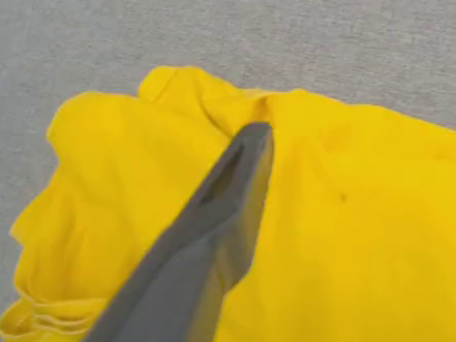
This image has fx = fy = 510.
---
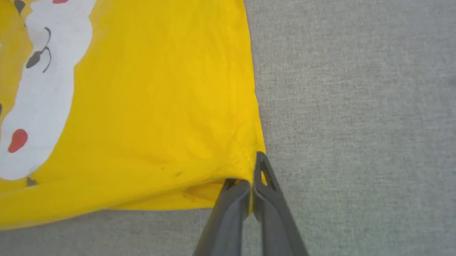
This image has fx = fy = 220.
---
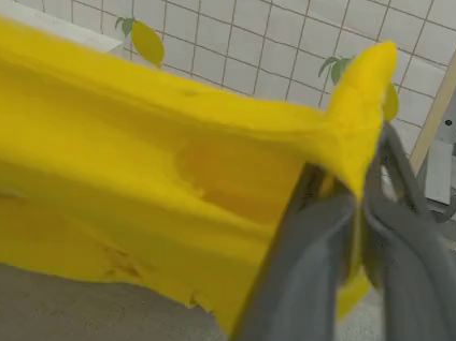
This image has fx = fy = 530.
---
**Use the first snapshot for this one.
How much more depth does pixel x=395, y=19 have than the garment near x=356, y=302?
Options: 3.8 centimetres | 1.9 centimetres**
3.8 centimetres

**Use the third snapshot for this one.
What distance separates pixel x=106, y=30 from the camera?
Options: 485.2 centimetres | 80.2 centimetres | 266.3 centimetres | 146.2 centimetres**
80.2 centimetres

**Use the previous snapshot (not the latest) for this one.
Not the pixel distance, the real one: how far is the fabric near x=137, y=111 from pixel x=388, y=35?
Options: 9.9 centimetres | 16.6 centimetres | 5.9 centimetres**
16.6 centimetres

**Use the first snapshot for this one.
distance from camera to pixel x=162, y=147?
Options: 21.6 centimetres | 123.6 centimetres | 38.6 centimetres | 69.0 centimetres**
21.6 centimetres

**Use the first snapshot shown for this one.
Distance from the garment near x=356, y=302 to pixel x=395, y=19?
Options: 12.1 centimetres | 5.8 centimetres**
12.1 centimetres

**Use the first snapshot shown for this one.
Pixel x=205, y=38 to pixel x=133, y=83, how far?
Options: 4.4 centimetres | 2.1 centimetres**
4.4 centimetres

